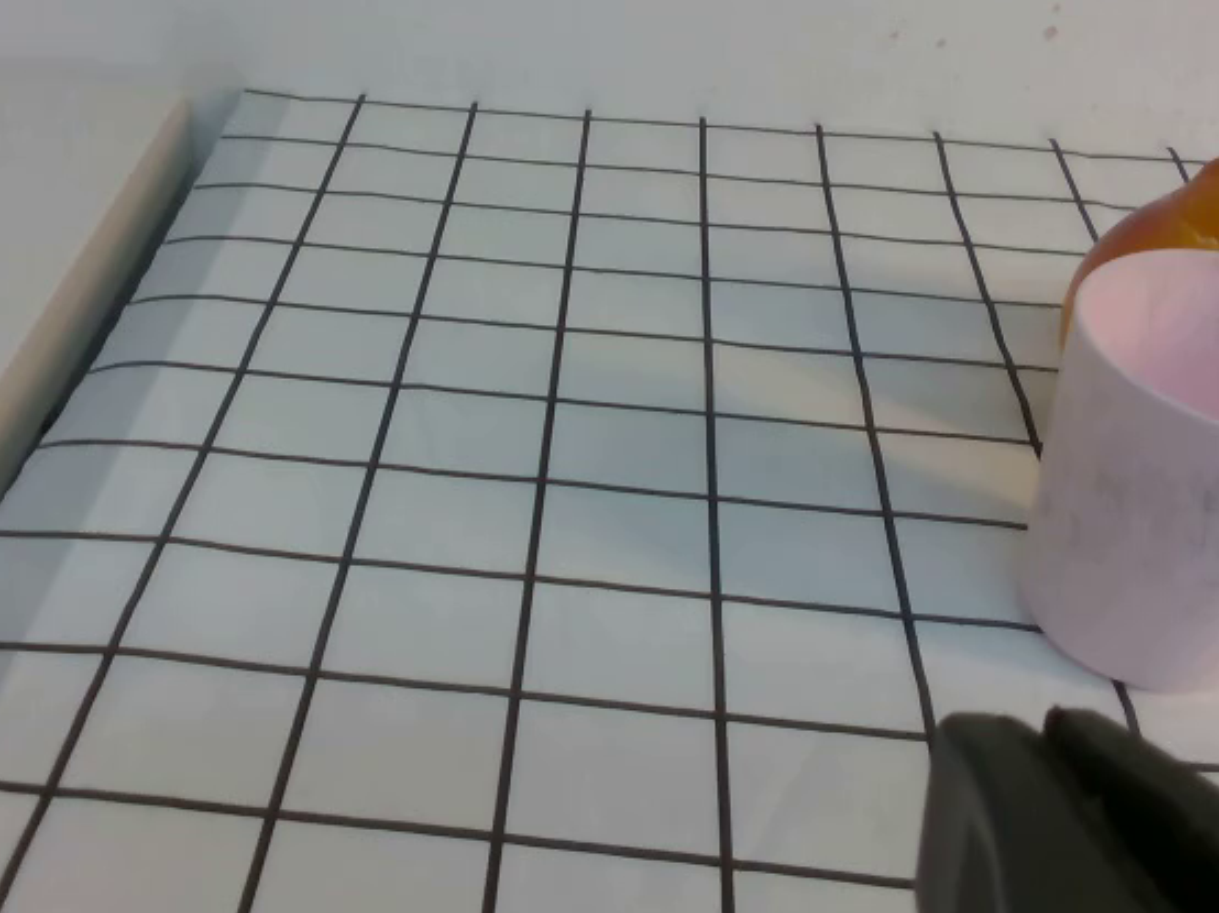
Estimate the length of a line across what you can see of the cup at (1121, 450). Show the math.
Actual span ≈ 10.2 cm
Opposite edges: (1121, 258), (1121, 678)
Span in the image = 678 - 258 = 420 px
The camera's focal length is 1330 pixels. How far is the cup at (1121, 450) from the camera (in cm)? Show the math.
Distance from the camera = focal length · actual span / span in the image = 1330 · 10.2 / 420 = 32.3 cm
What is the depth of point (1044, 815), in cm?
9.4
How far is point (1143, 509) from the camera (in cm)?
29.7
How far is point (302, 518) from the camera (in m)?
0.36
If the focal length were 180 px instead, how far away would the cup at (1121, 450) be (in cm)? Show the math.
Distance from the camera = focal length · actual span / span in the image = 180 · 10.2 / 420 = 4.4 cm
